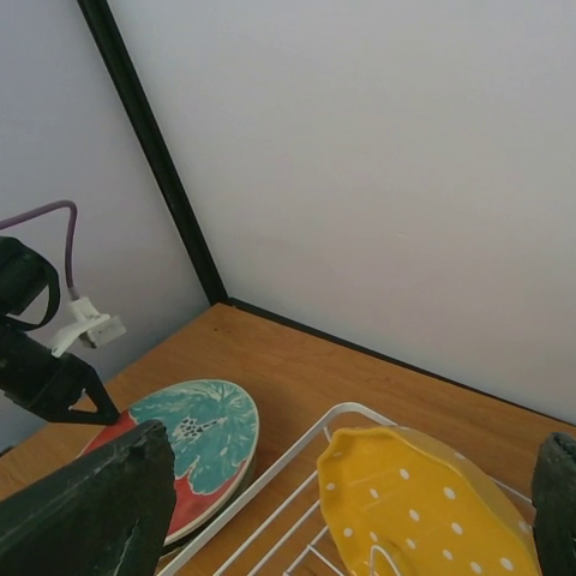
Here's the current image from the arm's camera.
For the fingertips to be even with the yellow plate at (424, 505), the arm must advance 5 in.
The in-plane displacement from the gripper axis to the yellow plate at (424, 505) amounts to 2 in to the right and 8 in down.
